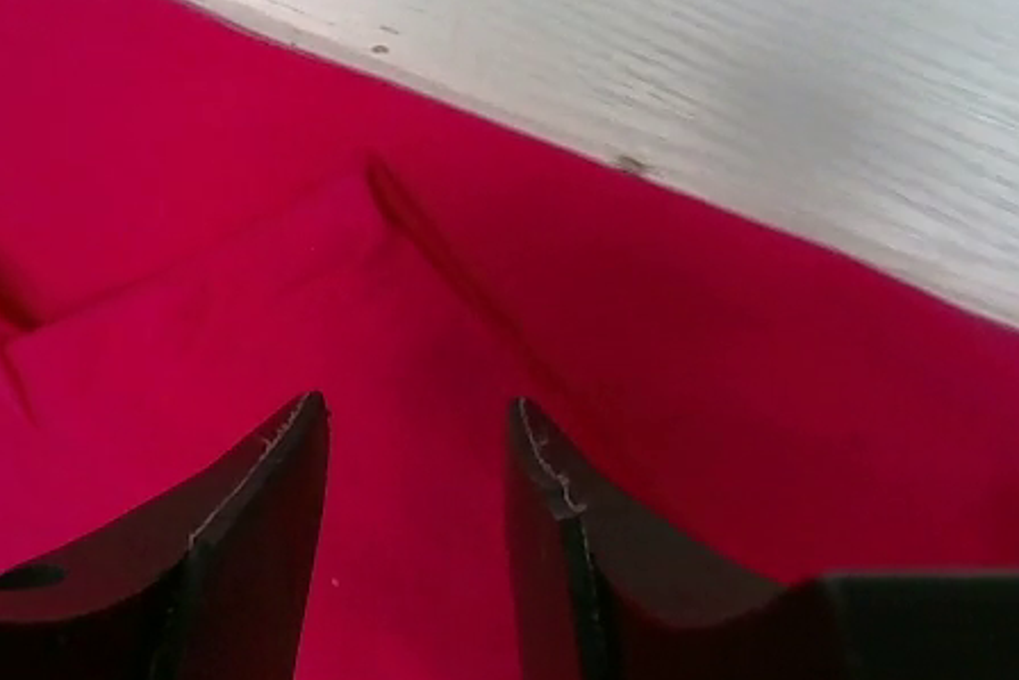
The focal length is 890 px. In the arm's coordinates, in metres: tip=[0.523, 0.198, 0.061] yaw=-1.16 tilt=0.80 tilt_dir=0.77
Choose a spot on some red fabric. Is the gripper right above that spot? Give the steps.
Red fabric: at (53, 226)
Where the gripper would land: (479, 375)
Gap right in the picture: about -0.104 m
Gap up in the picture: about 0.028 m
Picture right, in the arm's axes = (cos(yaw), sin(yaw)) = (cos(-1.16), sin(-1.16)) = (0.399, -0.917)
Picture up, in the arm's axes = (-sin(yaw), cos(yaw)) = (0.917, 0.399)
Move = gap right * picture right + gap up * picture up = -0.104 * (0.399, -0.917) + 0.028 * (0.917, 0.399) = (-0.016, 0.107) m
Target = tip + move = (0.523, 0.198) + (-0.016, 0.107) = (0.507, 0.305) m
Distance to move = sqrt((-0.016)^2 + 0.107^2) = 0.108 m
Lined up (within 0.02 m)? 0.108 >= 0.02, so no
